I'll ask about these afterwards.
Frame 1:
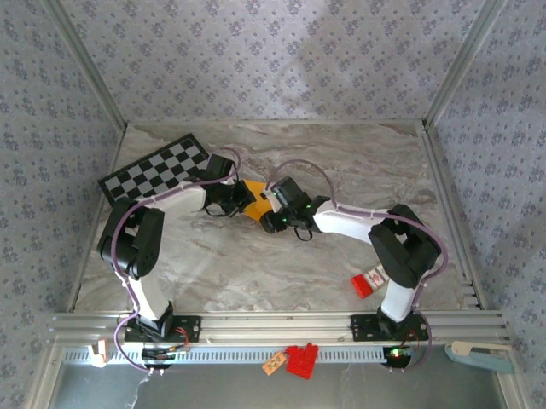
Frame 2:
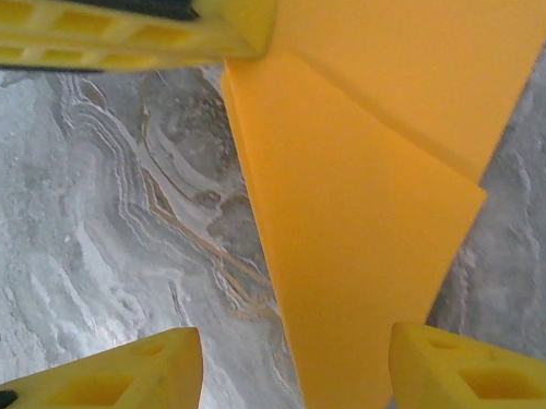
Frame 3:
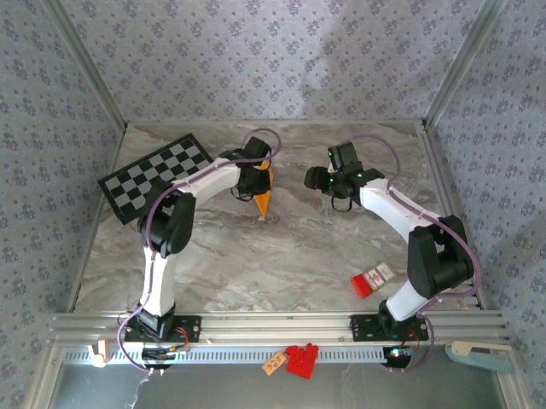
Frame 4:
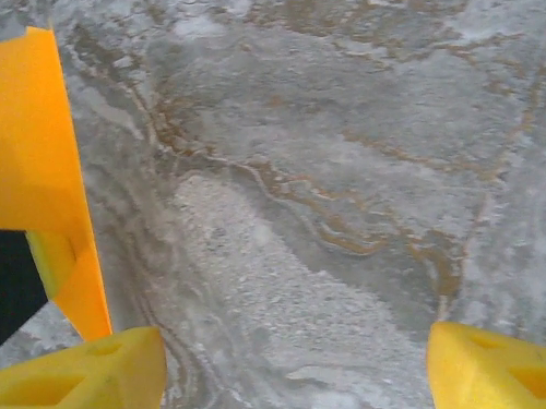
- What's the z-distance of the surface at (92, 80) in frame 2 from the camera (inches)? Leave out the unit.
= 6.7
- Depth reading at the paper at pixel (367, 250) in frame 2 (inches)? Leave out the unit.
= 4.1
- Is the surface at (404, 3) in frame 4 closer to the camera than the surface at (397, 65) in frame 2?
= no
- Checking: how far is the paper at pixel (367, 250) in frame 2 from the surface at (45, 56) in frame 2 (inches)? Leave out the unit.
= 3.1
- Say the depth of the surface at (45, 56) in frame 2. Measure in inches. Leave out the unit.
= 3.2
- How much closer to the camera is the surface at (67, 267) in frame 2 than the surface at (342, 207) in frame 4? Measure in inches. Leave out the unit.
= 2.0
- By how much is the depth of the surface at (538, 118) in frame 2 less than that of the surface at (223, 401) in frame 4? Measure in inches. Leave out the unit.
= 4.2
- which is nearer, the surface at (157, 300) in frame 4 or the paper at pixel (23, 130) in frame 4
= paper at pixel (23, 130) in frame 4
